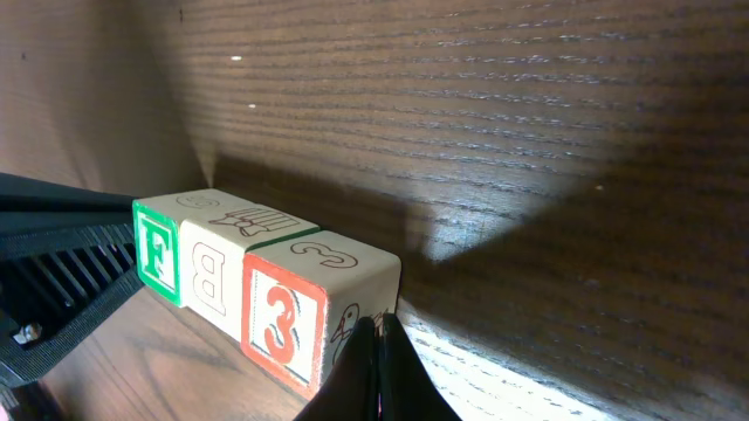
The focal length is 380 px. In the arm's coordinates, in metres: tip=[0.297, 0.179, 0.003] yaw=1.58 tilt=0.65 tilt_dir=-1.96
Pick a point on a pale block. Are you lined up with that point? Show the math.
Pale block: pixel (321, 278)
Spot straight below the gripper: (404, 322)
Gap right in the image ≈ -0.007 m
Gap up in the image ≈ 0.021 m
Image right, in the arm's axes = (cos(yaw), sin(yaw)) = (cos(1.58), sin(1.58)) = (-0.009, 1.000)
Image up, in the arm's axes = (-sin(yaw), cos(yaw)) = (-1.000, -0.009)
Move = gap right × image right + gap up × image up = -0.007 × (-0.009, 1.000) + 0.021 × (-1.000, -0.009) = (-0.021, -0.007) m
Goal = tip + move = (0.297, 0.179) + (-0.021, -0.007) = (0.276, 0.172) m
Length of the move = √((-0.021)² + (-0.007)²) = 0.022 m
Lined up (within 0.02 m)? 0.022 ≥ 0.02, so no
